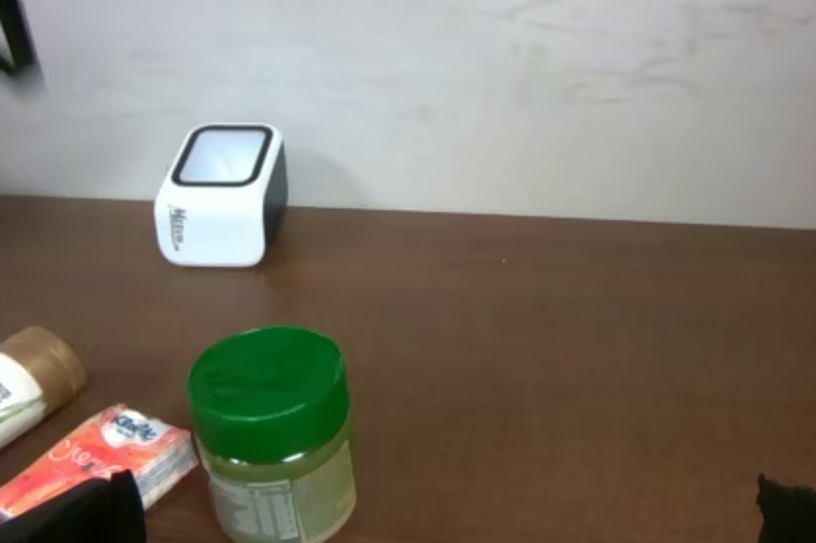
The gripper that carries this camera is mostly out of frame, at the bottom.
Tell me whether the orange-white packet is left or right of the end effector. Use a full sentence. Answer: To line up with the orange-white packet, the gripper must shift left.
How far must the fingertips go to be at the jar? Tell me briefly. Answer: Distance from the fingertips to the jar: 17.6 cm.
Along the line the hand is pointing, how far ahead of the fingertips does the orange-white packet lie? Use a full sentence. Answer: The forward distance from the fingertips along the gripper's axis to the orange-white packet is 18.1 cm.
